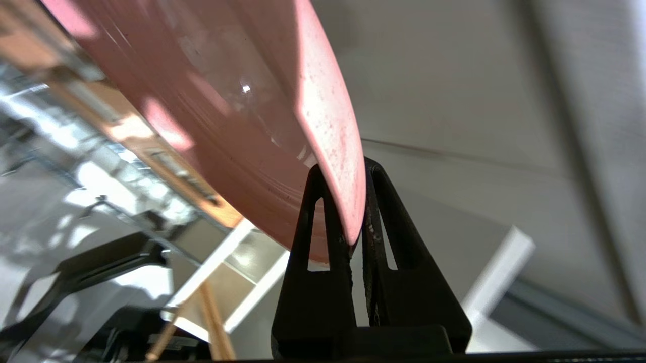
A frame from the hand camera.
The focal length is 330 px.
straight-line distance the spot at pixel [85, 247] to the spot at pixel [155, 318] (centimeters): 29.8
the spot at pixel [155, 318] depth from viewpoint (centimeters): 67.2
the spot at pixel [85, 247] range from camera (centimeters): 80.1
